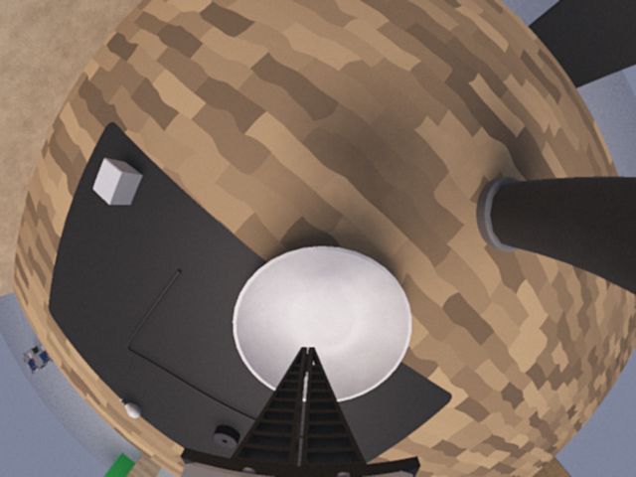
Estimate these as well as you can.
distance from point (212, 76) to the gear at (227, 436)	49 centimeters
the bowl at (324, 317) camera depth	26 centimeters
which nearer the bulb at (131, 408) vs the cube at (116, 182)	The cube
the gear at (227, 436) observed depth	27 centimeters
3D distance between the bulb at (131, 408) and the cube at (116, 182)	38 centimeters
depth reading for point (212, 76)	23 centimeters
